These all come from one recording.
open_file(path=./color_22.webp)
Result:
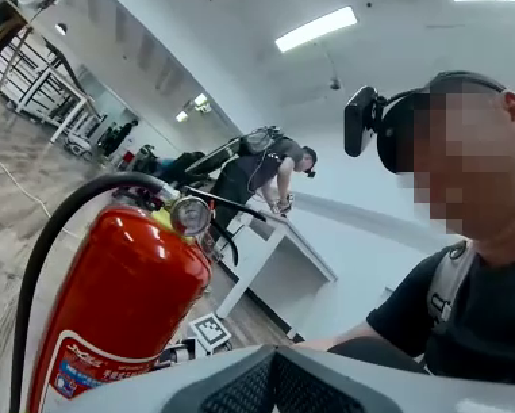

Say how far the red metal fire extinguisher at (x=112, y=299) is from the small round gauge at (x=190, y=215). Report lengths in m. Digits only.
0.10
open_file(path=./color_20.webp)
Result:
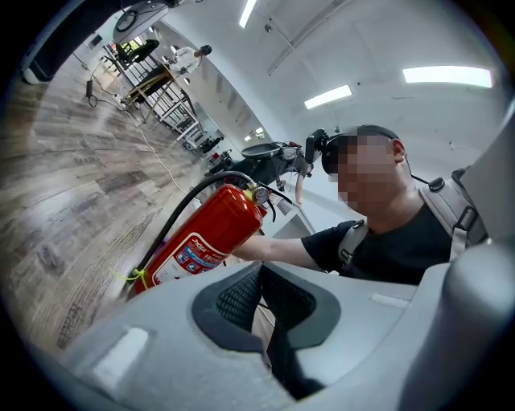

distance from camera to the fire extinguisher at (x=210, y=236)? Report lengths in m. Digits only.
0.21
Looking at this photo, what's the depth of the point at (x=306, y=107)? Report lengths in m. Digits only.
2.35
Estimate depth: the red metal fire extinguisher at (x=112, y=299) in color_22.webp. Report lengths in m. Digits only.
0.13
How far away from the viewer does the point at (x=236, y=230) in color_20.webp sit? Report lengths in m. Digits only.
0.23
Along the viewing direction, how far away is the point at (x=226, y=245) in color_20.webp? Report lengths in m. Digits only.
0.23
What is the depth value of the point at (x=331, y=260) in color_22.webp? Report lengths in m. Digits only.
1.90
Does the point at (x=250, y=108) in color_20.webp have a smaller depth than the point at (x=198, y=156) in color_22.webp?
No
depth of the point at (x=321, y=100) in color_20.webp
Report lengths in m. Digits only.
1.94
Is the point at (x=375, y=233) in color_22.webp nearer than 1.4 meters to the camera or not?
No
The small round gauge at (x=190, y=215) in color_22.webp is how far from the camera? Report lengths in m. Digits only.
0.18
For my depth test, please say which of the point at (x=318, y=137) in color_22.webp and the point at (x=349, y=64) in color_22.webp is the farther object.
point at (x=318, y=137) in color_22.webp
